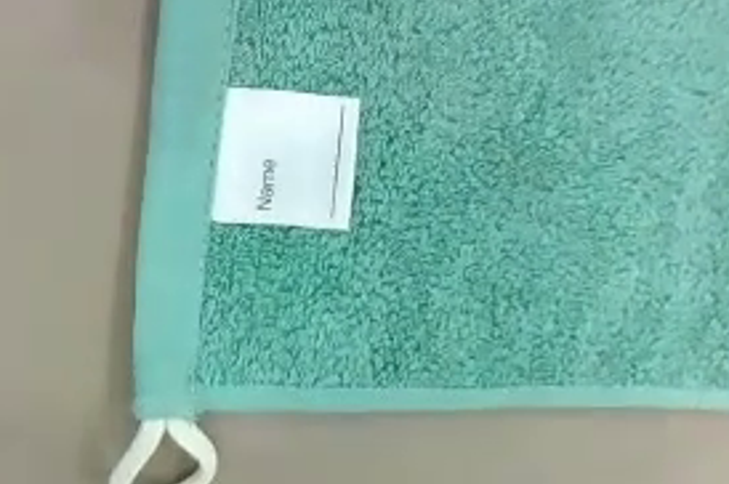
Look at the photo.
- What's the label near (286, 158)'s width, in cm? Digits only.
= 3.3
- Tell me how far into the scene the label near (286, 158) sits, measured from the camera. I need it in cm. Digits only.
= 22.7
